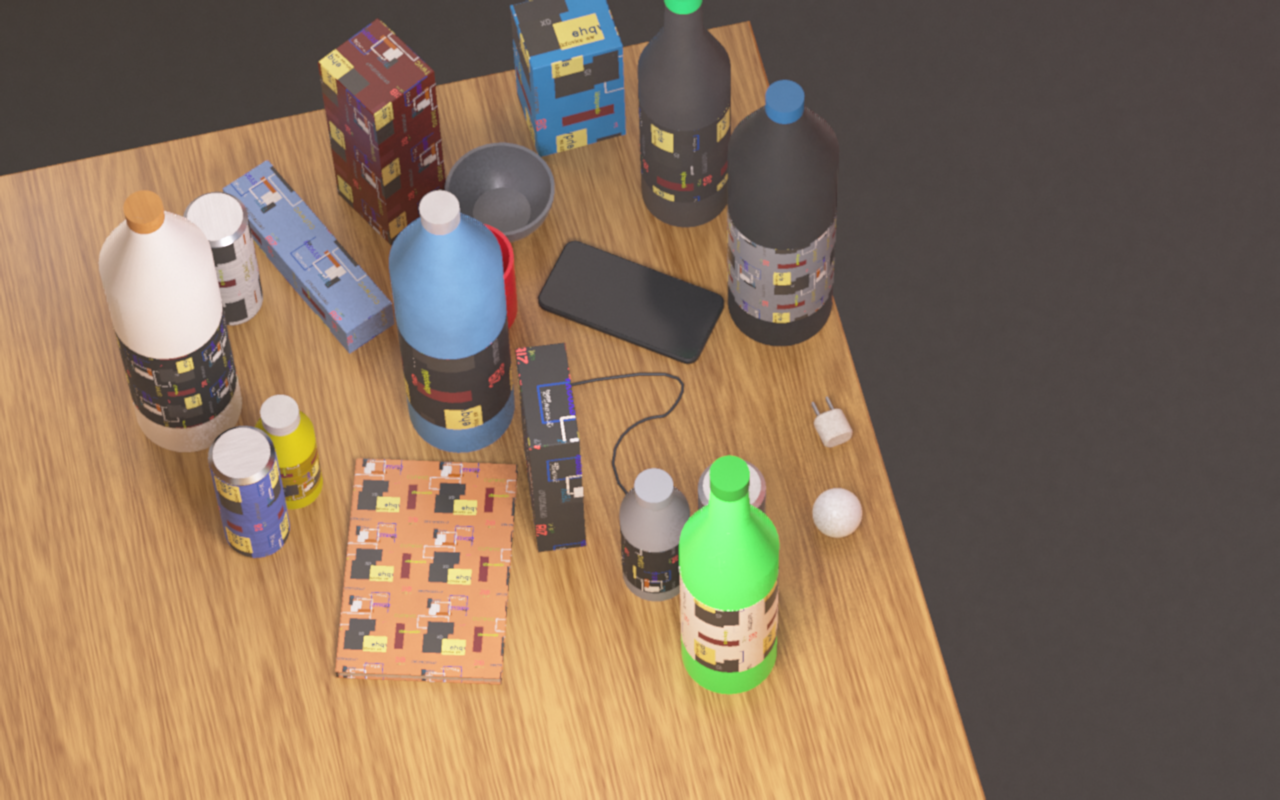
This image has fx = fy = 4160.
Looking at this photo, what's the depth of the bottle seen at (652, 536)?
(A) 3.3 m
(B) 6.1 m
A
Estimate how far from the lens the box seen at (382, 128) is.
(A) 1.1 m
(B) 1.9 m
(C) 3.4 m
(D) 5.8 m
C
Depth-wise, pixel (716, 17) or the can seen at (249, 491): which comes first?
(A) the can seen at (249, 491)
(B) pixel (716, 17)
A
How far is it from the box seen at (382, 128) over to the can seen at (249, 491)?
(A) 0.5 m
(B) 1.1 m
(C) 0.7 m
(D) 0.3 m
D
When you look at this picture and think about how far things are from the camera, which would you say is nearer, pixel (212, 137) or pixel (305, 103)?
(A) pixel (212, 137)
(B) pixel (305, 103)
A
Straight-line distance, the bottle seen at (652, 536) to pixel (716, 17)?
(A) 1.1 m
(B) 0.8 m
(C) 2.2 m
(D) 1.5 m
D
